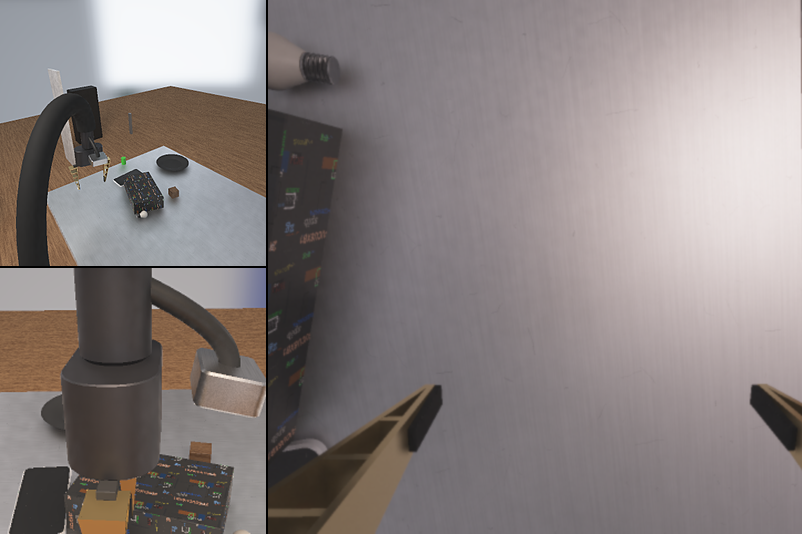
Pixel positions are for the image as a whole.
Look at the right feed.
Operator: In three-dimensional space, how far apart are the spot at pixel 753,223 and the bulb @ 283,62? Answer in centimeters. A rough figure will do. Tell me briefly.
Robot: The distance from the spot at pixel 753,223 to the bulb @ 283,62 is 27 cm.
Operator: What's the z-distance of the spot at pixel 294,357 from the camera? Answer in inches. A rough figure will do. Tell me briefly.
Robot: Relative to the camera, the spot at pixel 294,357 sits at a depth of 10 in.
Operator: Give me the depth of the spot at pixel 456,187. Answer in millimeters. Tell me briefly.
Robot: The spot at pixel 456,187 has a depth from the camera of 262 mm.
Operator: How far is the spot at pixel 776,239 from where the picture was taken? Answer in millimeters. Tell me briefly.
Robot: The distance from the camera to the spot at pixel 776,239 is 263 mm.
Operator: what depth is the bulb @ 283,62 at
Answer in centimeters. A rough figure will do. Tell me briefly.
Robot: From where the picture was taken, the bulb @ 283,62 is about 23 cm away.
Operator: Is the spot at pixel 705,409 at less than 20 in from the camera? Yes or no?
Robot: Yes
